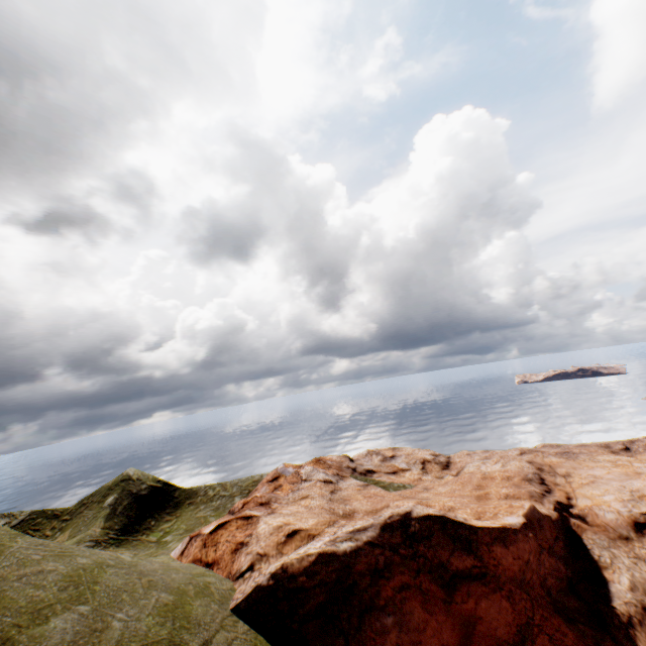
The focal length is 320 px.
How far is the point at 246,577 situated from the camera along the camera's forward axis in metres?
15.1

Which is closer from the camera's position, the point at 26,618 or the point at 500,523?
the point at 26,618

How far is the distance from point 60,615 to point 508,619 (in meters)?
18.7

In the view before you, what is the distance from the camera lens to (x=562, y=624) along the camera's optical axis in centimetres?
1563

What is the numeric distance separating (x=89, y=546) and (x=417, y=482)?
29342 millimetres

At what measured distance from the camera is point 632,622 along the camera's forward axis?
17.6m

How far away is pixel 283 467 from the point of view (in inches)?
1155

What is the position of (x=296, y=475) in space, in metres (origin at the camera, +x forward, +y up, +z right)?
(27.33, -12.94, -2.26)

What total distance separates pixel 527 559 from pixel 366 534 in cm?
917

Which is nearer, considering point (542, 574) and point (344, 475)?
point (542, 574)

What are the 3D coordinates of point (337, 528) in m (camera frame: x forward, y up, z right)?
(17.47, -11.11, 0.79)

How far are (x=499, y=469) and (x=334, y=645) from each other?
29.1m

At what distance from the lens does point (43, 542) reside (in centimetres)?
1280

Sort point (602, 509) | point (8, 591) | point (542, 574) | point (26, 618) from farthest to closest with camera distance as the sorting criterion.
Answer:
point (602, 509)
point (542, 574)
point (8, 591)
point (26, 618)

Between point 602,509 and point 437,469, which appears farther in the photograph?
point 437,469

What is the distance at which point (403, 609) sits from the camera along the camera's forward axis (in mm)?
14562

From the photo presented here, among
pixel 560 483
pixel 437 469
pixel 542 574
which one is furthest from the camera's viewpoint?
pixel 437 469

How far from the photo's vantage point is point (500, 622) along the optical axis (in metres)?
15.5

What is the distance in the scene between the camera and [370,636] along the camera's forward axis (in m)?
13.8

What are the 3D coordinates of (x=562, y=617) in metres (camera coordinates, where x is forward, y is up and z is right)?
(16.61, -15.13, 12.33)

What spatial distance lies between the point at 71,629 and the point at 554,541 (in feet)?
89.0

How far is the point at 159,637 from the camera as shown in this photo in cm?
1057

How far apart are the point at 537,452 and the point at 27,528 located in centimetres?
5373
